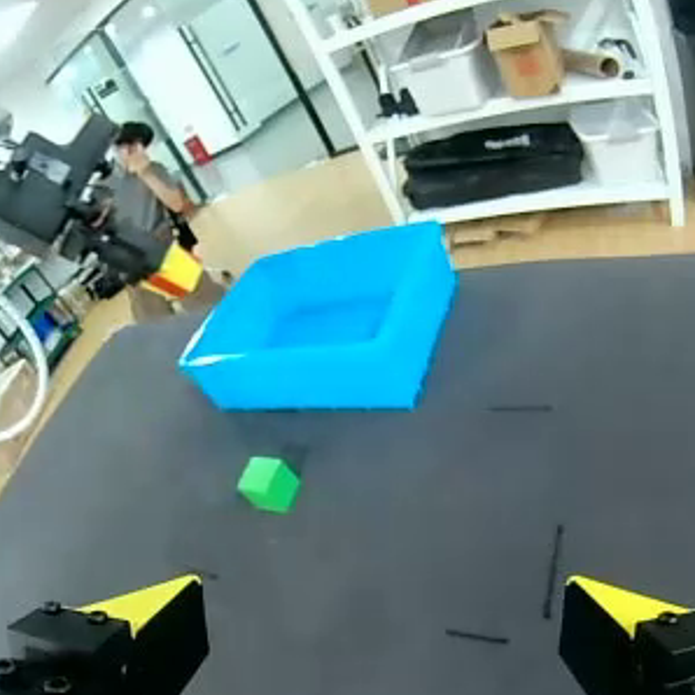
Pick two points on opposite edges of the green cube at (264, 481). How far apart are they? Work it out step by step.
Actual span ≈ 4.5 cm
Edges: (243, 471), (296, 497)
Span in the image = √((296 − 243)² + (497 − 471)²) = 59 px
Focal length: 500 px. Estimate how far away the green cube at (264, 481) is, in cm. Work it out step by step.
Depth = focal length × actual span / span in the image = 500 × 4.5 / 59 = 38.1 cm
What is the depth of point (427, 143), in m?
1.858
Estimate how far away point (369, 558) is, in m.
0.311
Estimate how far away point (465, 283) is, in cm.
46.9
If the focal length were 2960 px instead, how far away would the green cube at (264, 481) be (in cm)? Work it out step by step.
Depth = focal length × actual span / span in the image = 2960 × 4.5 / 59 = 225.8 cm
